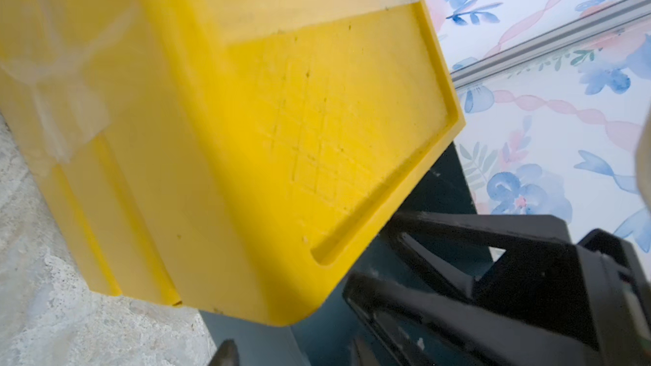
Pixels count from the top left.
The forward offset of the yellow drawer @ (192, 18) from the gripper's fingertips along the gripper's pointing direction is 0.7 in.
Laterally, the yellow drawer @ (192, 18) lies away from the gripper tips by 0.9 in left.
